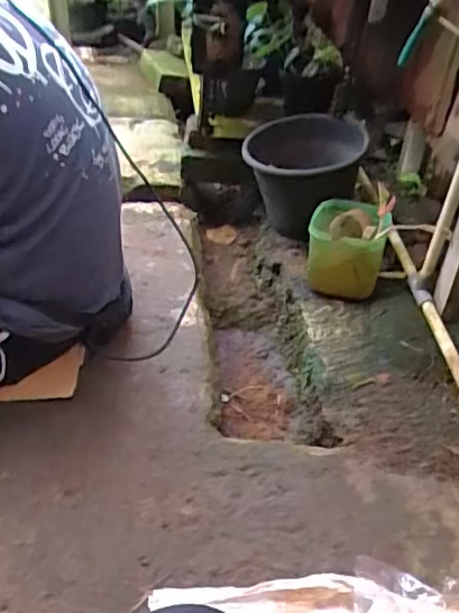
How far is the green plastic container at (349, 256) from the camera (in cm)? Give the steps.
Edge pixels: (349, 200), (349, 300)
Real size ≈ 21.4 cm
Size in pixels = 300 - 200 = 100 px
Focal length ≈ 620 px
Distance from the camera = focal length · real size / size in pixels = 620 · 21.4 / 100 = 132.7 cm
